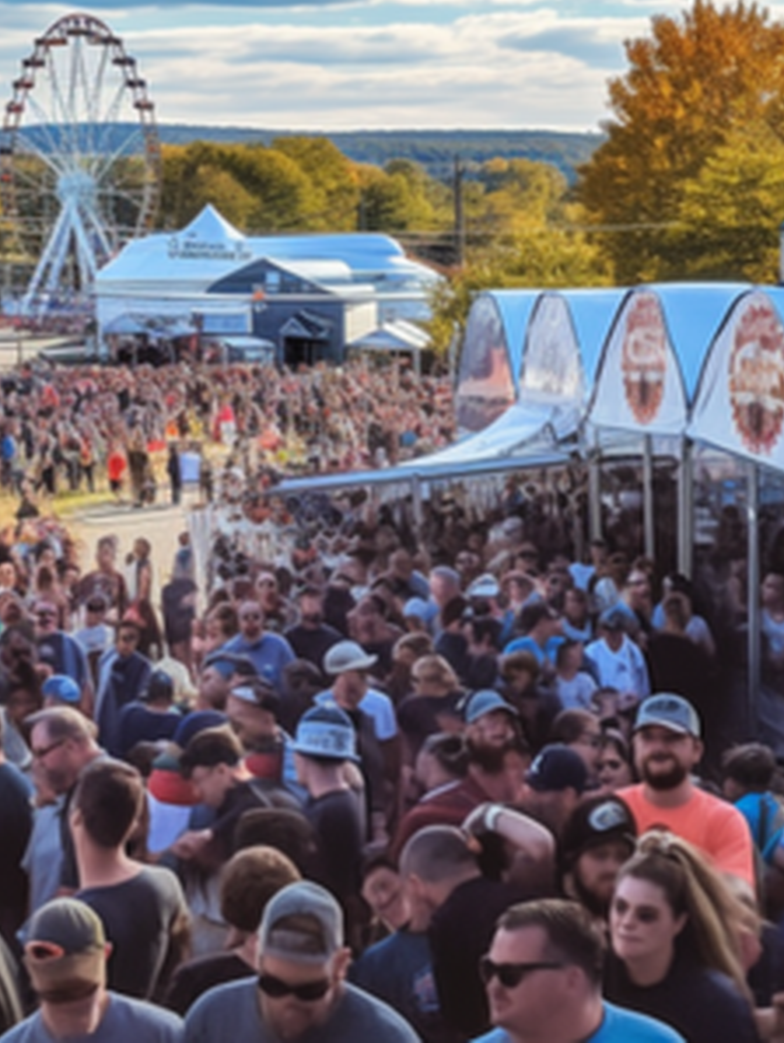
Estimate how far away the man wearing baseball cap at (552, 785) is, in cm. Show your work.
Edge pixels: (575, 750), (535, 817)
True size ≈ 22.4 cm
Size in pixels = √((575 − 535)² + (817 − 750)²) = 78 px
Focal length ≈ 1810 px
Depth = focal length × true size ÷ size in pixels = 1810 × 22.4 ÷ 78 = 519.8 cm
